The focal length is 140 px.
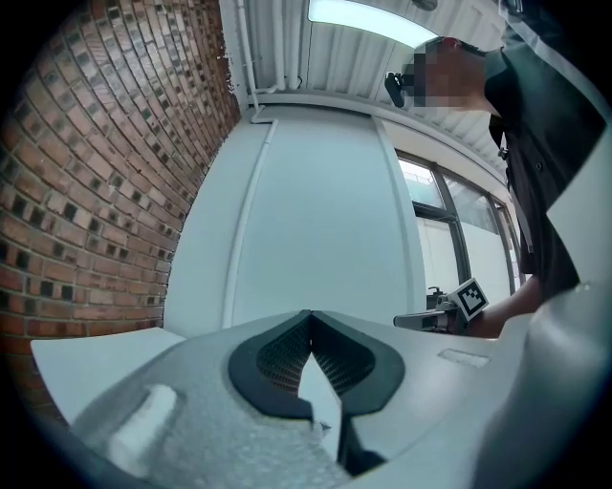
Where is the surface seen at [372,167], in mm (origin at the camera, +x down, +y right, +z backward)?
(-507, 458, -917)

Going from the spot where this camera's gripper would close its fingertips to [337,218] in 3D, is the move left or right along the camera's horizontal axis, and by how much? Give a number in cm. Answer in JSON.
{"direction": "right", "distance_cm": 14.8}

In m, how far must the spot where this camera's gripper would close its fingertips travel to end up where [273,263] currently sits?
0.58

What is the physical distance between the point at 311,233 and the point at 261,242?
9.90 inches

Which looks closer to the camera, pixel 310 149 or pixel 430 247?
pixel 310 149

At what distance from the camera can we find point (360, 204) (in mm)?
799

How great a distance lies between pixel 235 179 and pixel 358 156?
2.843 ft

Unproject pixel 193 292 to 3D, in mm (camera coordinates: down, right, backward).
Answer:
(270, -569, -583)

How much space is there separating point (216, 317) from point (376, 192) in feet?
3.67

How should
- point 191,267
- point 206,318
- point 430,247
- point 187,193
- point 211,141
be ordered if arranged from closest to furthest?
point 206,318 < point 191,267 < point 187,193 < point 211,141 < point 430,247

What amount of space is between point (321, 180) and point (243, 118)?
42.42 inches

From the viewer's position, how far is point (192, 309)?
555 mm

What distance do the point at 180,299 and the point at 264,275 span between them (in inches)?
18.88

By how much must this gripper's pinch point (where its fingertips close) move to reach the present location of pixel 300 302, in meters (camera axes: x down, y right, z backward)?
(0.231, -0.040, -0.501)

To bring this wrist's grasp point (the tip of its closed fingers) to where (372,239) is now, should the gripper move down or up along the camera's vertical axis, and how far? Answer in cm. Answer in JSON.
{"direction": "up", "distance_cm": 5.0}

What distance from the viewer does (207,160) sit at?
2.609ft

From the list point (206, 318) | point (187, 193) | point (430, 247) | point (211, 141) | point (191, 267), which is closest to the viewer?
point (206, 318)

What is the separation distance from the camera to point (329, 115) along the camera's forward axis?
1149 mm

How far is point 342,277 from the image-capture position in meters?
0.66

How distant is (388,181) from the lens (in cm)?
88.4

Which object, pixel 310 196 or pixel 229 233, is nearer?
pixel 229 233

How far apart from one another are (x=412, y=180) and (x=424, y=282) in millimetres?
1288

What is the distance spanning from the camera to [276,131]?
39.53 inches

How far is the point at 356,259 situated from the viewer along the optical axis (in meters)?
0.69

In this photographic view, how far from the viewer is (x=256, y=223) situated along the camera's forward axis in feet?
2.38

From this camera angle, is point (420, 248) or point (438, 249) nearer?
point (420, 248)

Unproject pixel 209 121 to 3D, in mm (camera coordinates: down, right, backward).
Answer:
(-791, -662, -698)
